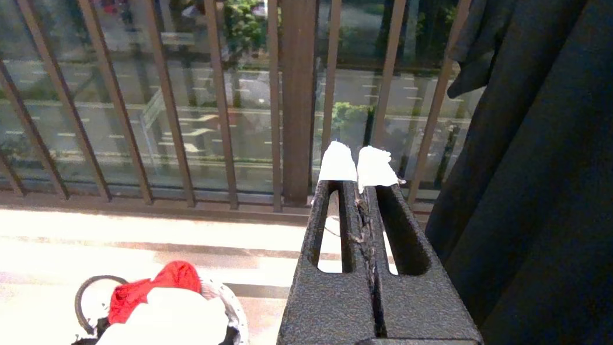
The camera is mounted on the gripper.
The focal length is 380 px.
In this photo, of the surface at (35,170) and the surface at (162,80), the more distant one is the surface at (35,170).
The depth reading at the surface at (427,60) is 82.0 cm.
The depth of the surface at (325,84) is 87.2 cm.
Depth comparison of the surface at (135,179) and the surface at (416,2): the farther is the surface at (135,179).
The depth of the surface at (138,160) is 105.5 cm.
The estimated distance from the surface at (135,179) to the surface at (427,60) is 86.7 cm.
